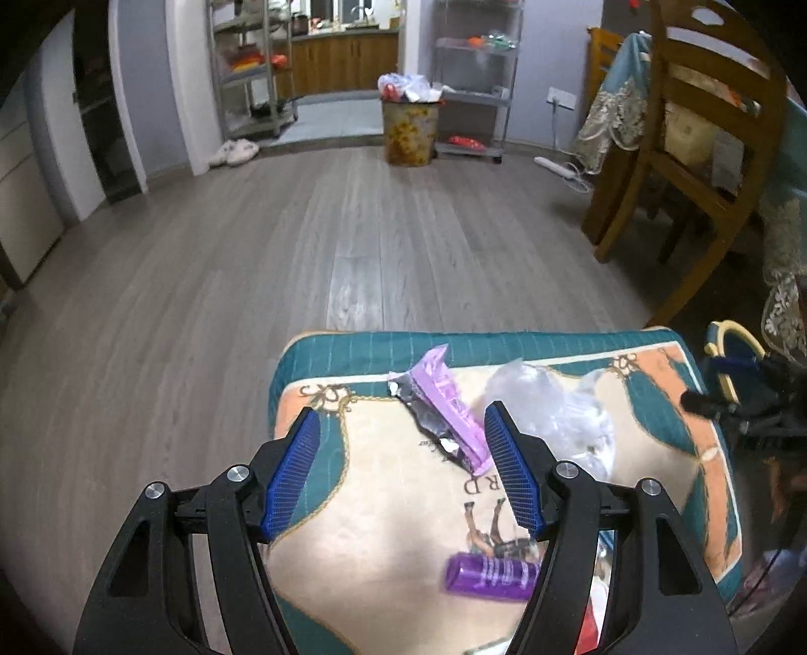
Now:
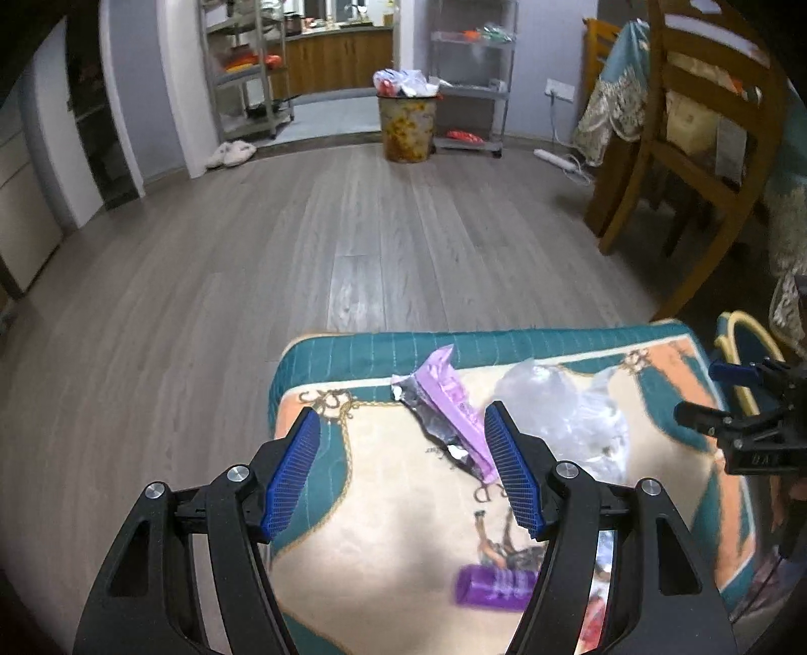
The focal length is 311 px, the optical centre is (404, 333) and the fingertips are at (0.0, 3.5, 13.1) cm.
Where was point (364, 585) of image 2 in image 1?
[358, 571]
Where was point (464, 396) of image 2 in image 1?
[456, 393]
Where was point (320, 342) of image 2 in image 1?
[320, 339]
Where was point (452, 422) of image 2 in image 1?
[444, 417]
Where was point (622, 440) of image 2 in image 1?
[608, 439]
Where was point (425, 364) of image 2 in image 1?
[420, 361]
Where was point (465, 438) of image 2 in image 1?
[456, 432]
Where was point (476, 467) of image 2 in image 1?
[467, 460]
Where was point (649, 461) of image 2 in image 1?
[635, 460]
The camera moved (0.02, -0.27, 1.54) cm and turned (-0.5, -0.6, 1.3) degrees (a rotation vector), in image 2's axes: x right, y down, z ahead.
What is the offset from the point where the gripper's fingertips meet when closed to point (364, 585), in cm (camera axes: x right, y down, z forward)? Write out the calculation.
Same point in image 1: (358, 571)
Lens distortion: too large to triangulate
Depth by eye ≈ 16.0 cm
Right of the camera ≈ -2.7 cm
Down from the camera ≈ 17.4 cm
Offset = (right, down, depth) − fingertips = (-2.7, 17.4, 16.0) − (0.0, 3.5, 13.1) = (-2.7, 13.9, 2.9) cm
Between the fingers? no
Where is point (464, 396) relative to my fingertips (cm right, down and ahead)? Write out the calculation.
Same point in image 1: (456, 393)
Lens distortion: small
Corrected for the turn = (456, 393) rotated by (0.5, 0.6, -1.3) degrees = (461, 389)
Parallax in y = 389 − 396 = -7 px, too small to triangulate
Depth by eye ≈ 24.0 cm
Right of the camera ≈ 4.8 cm
Down from the camera ≈ 5.0 cm
Offset = (right, down, depth) − fingertips = (4.8, 5.0, 24.0) − (0.0, 3.5, 13.1) = (4.8, 1.5, 10.9) cm
Between the fingers? no
